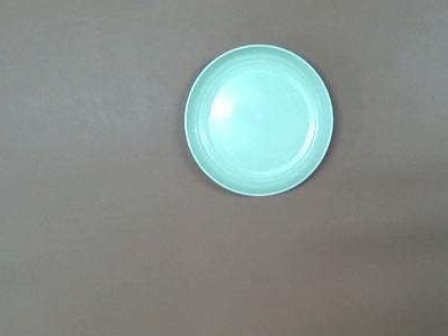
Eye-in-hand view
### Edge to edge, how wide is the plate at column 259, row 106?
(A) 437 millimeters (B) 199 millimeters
(B) 199 millimeters

